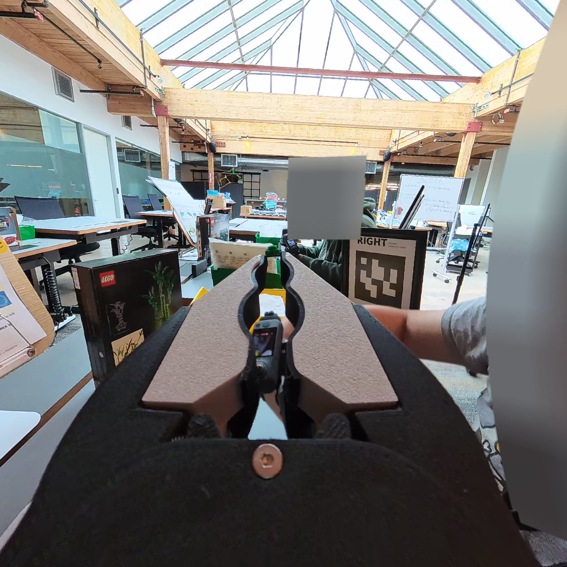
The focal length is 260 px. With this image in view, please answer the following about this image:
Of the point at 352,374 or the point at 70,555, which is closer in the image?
the point at 70,555

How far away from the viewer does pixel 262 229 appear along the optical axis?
1.984 m

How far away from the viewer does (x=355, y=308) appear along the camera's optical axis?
0.312ft

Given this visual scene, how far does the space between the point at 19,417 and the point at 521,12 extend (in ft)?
24.391

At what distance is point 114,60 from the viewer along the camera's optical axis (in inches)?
161.98

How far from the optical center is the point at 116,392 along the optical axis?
0.066 meters

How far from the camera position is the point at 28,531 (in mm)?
44

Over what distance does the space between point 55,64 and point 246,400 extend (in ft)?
22.974

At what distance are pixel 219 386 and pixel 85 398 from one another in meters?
0.595

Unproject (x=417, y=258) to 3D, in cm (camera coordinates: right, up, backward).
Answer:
(32.5, 6.1, -64.0)

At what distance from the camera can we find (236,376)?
71 mm

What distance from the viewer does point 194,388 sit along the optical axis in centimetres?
6.7

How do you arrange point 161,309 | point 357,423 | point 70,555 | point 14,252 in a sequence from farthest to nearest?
point 14,252 > point 161,309 > point 357,423 > point 70,555

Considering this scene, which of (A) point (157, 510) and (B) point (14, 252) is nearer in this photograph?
(A) point (157, 510)

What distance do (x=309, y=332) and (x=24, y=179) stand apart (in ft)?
19.831

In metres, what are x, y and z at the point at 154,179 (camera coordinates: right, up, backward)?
(-0.708, 0.574, -1.400)

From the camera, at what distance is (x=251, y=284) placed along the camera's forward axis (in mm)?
107

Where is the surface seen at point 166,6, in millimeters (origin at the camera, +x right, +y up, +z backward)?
(-2183, 5179, -4732)

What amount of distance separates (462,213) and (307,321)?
548.5 cm

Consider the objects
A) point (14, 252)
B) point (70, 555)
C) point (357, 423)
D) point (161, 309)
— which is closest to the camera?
point (70, 555)

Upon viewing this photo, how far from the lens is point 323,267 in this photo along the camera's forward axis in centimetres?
120.7

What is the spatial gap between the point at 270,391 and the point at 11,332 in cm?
40.8

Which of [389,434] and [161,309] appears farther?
[161,309]
